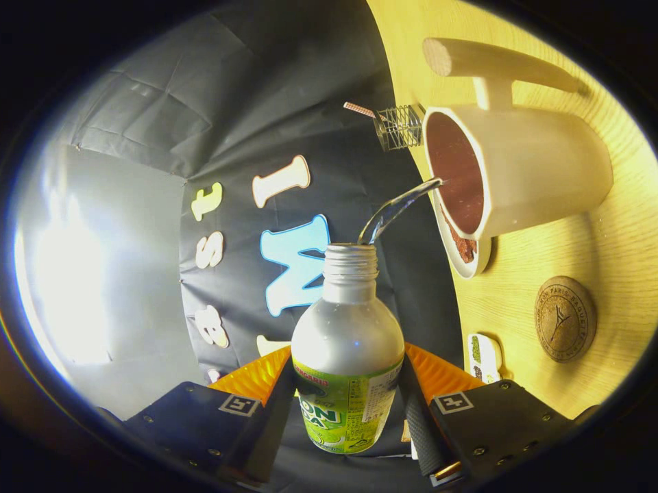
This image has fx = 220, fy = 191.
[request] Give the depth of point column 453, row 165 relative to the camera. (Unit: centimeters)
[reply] Around 9.9 cm.
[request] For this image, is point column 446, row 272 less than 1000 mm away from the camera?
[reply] yes
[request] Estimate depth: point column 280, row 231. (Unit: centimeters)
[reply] Depth: 76.8 cm.
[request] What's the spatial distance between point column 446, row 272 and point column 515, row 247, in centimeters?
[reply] I'd say 37.2 cm.
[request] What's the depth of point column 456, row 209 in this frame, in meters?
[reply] 0.101 m, roughly.
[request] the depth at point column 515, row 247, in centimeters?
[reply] 17.6 cm or so.
